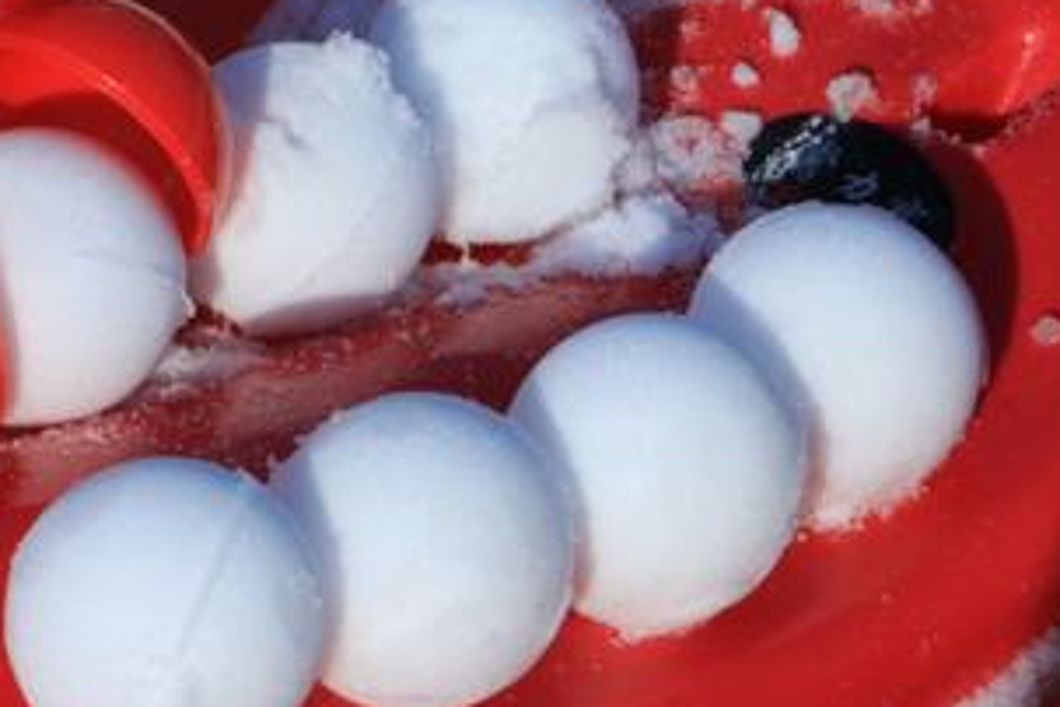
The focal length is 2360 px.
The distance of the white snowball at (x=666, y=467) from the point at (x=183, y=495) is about 10.8 cm.
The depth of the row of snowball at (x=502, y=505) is 50.3 cm.
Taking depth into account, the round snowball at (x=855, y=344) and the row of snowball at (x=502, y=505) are 10.3 cm apart.
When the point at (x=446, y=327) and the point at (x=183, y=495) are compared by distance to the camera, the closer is the point at (x=183, y=495).
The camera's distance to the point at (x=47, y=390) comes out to 55.9 cm.
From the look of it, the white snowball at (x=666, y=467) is 52.1 cm from the camera.
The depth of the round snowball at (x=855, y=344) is 55.0 cm.
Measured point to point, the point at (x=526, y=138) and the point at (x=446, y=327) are 5.4 cm apart.
